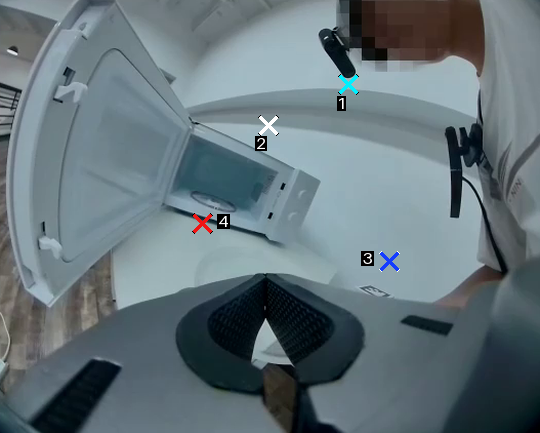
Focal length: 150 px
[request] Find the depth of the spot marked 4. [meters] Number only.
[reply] 0.432
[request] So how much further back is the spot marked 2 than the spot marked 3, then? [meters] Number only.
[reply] 0.424
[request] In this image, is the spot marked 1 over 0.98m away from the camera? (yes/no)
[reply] no
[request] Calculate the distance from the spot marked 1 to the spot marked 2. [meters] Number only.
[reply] 0.596
